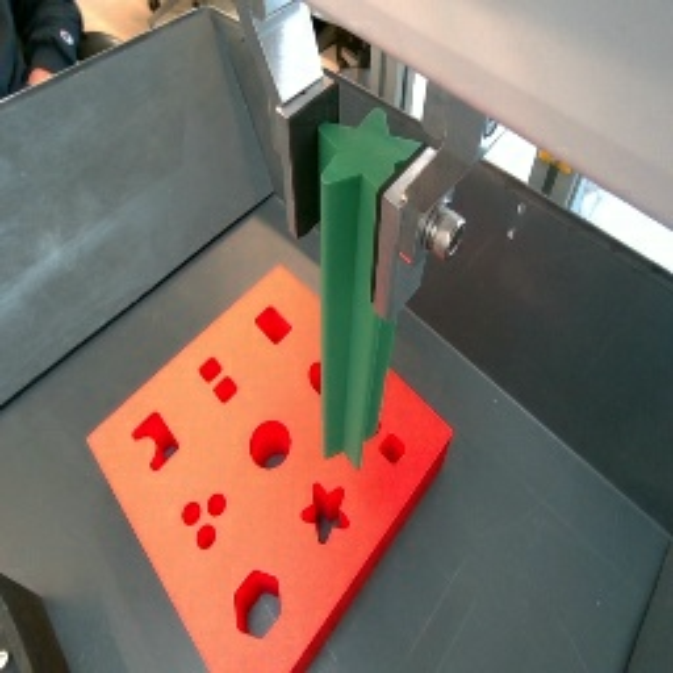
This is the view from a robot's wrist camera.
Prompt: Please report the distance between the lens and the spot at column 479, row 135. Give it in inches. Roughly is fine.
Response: 4 inches

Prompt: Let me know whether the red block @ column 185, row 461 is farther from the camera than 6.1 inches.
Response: yes

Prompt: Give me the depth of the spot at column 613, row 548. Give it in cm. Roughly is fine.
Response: 35 centimetres

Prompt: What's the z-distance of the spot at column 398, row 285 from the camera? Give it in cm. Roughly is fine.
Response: 13 centimetres

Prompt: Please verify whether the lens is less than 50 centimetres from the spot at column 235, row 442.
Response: yes

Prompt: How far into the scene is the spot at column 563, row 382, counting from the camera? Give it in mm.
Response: 380 millimetres

